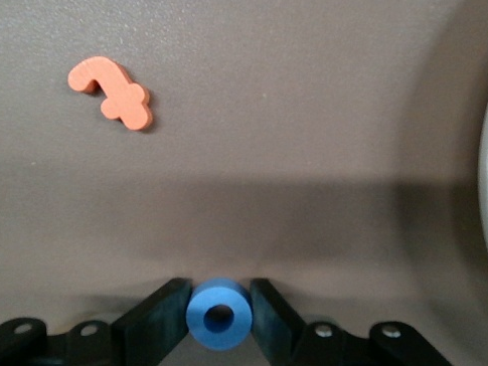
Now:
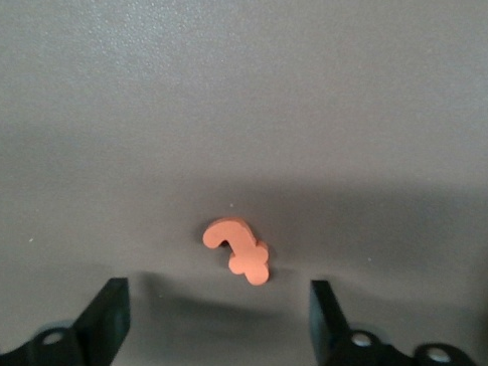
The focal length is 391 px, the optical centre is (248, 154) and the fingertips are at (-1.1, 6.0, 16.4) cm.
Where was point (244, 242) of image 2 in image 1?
[115, 80]
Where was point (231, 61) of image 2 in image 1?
out of view
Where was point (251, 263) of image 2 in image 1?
[125, 103]
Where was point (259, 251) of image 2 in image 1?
[133, 89]
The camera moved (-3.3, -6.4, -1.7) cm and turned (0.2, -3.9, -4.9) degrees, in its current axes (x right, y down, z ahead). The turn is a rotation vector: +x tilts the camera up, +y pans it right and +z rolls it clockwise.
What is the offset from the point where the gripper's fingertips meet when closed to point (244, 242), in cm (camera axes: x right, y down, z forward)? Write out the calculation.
Match in image 1: (115, 80)
Lens distortion: small
Corrected for the turn = (115, 80) rotated by (-0.2, 3.9, 4.9) degrees = (151, 73)
Parallax in y = 73 - 242 = -169 px
Pixels from centre = 73 - 154 = -81 px
Depth = (focal length * move down - pixels from centre * move ahead) / parallax = (391 * (-6.4) - (-81) * (-1.7)) / (-169) = (-2502.4 - 137.7) / (-169) = -2640.1 / (-169) = 15.6 cm
Right of the camera = (x - centre x) * depth / focal length = (244 - 248) * 15.6 / 391 = -0.2 cm
Down from the camera = (y - centre y) * depth / focal length = (242 - 154) * 15.6 / 391 = 3.5 cm
From the fingertips = (right, down, depth) - fingertips = (-0.2, 3.5, 15.6) - (-1.1, 6.0, 16.4) = (0.9, -2.5, -0.8) cm
Between the fingers? no
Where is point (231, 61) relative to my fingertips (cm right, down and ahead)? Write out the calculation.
Match in image 1: out of view, so can't triangulate
Depth ≈ 15.7 cm
Right of the camera = (x - centre x) * depth / focal length = (231 - 248) * 15.7 / 391 = -0.7 cm
Down from the camera = (y - centre y) * depth / focal length = (61 - 154) * 15.7 / 391 = -3.7 cm
From the fingertips = (right, down, depth) - fingertips = (-0.7, -3.7, 15.7) - (-1.1, 6.0, 16.4) = (0.4, -9.7, -0.7) cm
Between the fingers? no
